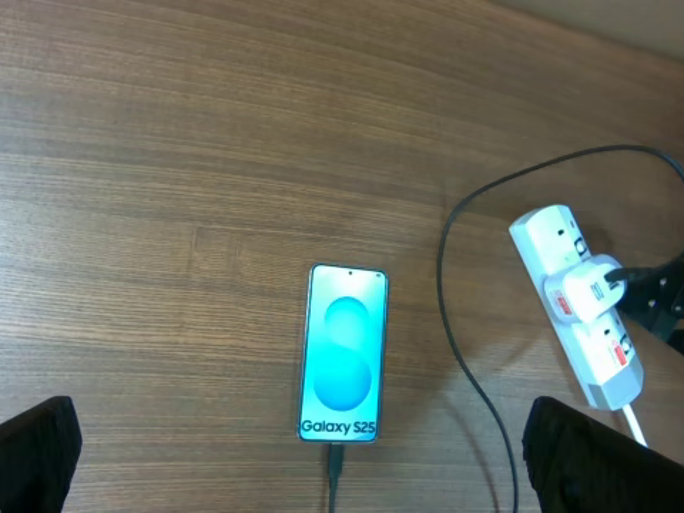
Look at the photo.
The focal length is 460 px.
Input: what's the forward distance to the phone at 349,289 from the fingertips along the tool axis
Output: about 27.6 cm
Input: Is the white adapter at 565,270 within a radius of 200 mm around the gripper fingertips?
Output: no
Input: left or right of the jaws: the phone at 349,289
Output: right
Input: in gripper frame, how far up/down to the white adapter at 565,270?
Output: down 12.6 cm
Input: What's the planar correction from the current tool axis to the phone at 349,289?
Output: right 3.7 cm / down 12.8 cm
